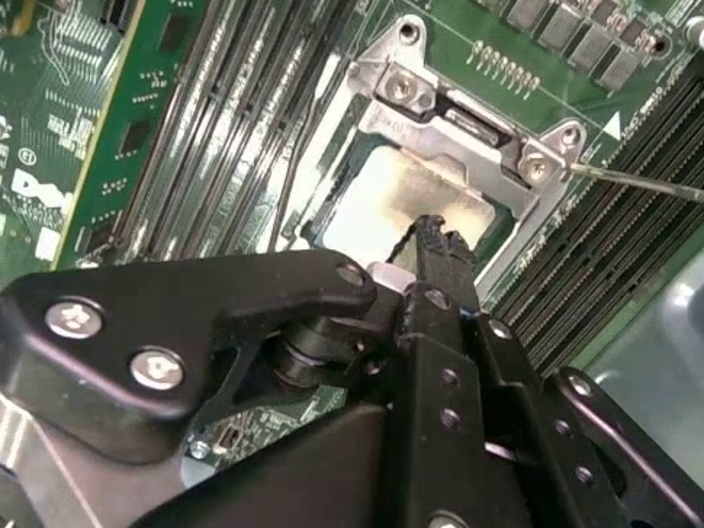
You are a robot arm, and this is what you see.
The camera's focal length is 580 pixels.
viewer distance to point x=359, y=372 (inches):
4.4
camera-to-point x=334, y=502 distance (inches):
2.6
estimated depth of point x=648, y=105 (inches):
6.4
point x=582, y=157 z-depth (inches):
6.7
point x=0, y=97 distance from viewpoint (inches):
6.8
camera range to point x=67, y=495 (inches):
2.5
